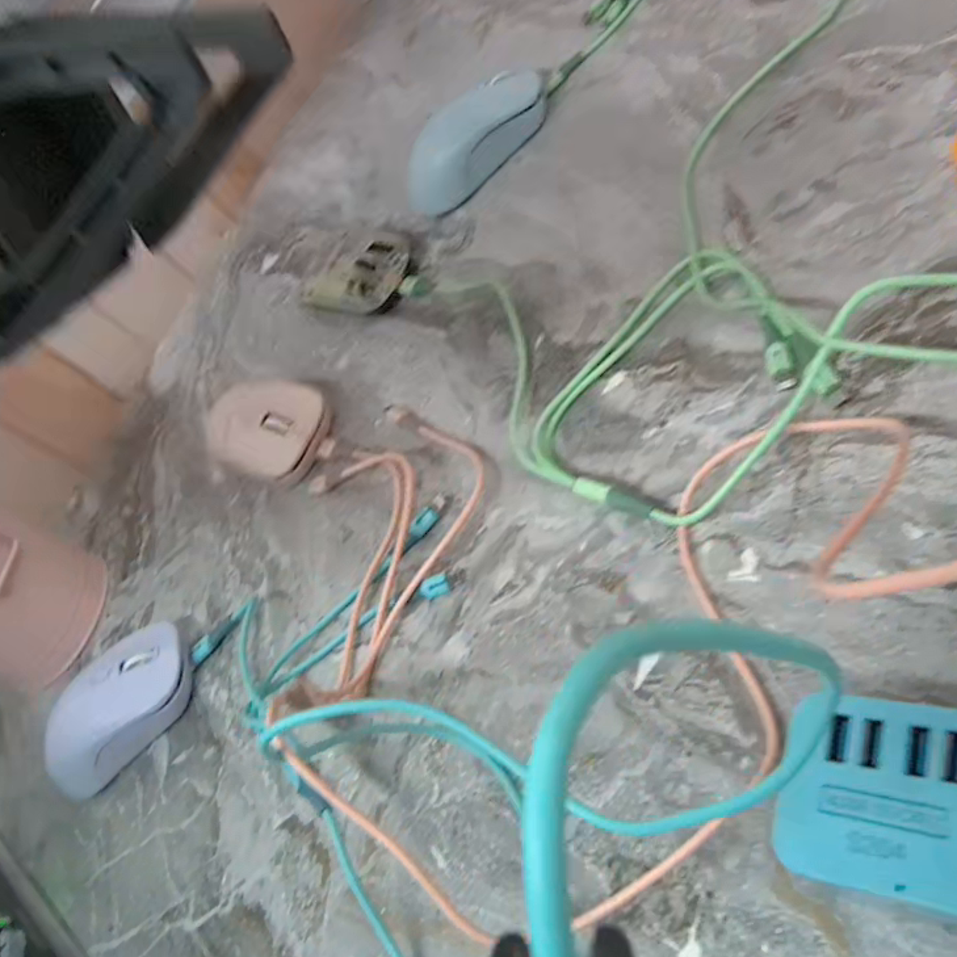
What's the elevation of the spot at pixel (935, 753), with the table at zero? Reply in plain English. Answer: The spot at pixel (935, 753) is 3.0 cm above the table.
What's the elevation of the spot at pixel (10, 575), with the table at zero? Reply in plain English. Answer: The spot at pixel (10, 575) is 6.1 cm above the table.
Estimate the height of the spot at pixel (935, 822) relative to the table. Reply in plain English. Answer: Measured up from the table, the spot at pixel (935, 822) is at 3.0 cm.
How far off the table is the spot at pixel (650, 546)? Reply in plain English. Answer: The spot at pixel (650, 546) is 0.0 cm above the table.
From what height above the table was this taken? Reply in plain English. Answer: The lens's height over the table is 28.5 cm.
